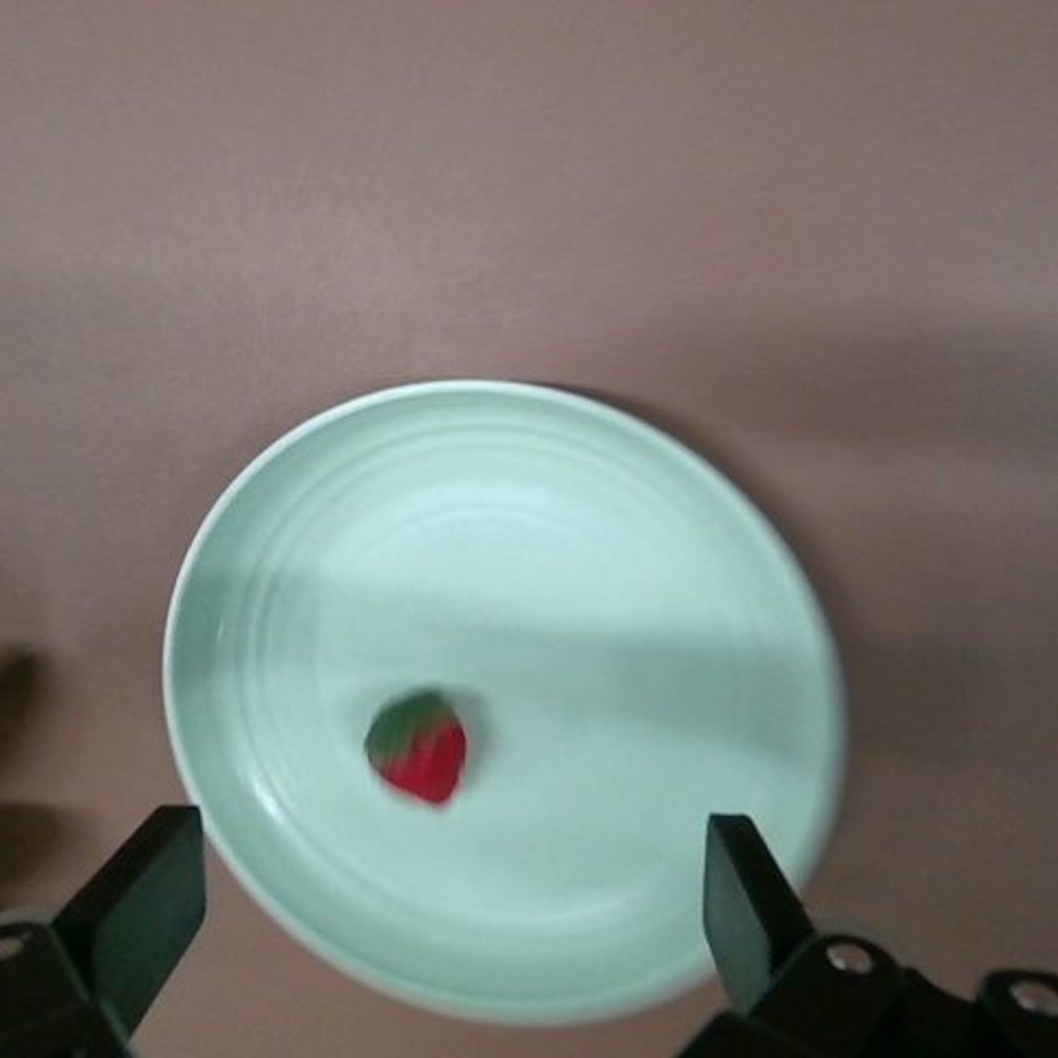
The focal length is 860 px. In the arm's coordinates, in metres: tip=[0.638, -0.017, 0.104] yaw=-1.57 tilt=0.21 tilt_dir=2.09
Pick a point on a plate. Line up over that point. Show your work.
Plate: at (569, 554)
Where the gripper would land: (533, 682)
Error right in the image: about 0.012 m
Error up in the image: about 0.040 m
Image right, in the arm's axes = (cos(yaw), sin(yaw)) = (cos(-1.57), sin(-1.57)) = (0.001, -1.000)
Image up, in the arm's axes = (-sin(yaw), cos(yaw)) = (1.000, 0.001)
Move = error right * image right + error up * image up = 0.012 * (0.001, -1.000) + 0.040 * (1.000, 0.001) = (0.040, -0.012) m
Target = tip + move = (0.638, -0.017) + (0.040, -0.012) = (0.678, -0.029) m
Distance to move = sqrt(0.040^2 + (-0.012)^2) = 0.042 m
Lined up to begin with (within 0.02 m)? 0.042 >= 0.02, so no
